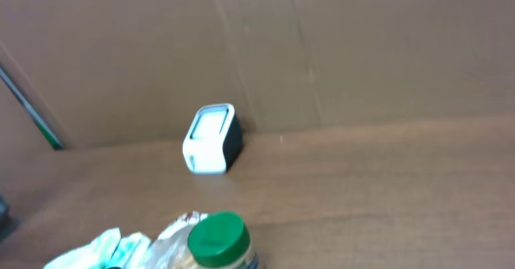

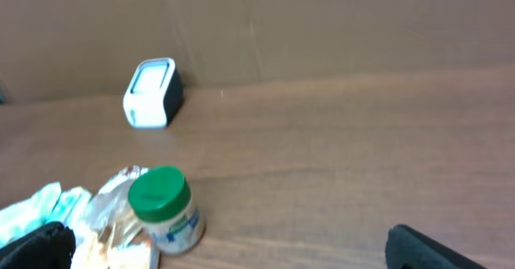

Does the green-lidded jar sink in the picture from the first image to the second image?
no

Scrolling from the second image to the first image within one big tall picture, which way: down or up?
up

